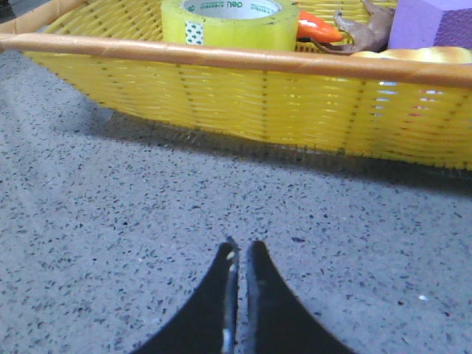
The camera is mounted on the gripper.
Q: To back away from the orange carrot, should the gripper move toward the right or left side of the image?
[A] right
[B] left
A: [B]
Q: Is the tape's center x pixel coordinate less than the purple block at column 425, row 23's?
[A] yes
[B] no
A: [A]
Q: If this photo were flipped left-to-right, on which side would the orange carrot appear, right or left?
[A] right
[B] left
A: [B]
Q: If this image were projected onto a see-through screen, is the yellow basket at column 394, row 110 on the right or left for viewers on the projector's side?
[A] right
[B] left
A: [A]
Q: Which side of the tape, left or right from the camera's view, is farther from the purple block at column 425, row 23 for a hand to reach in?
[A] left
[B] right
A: [A]
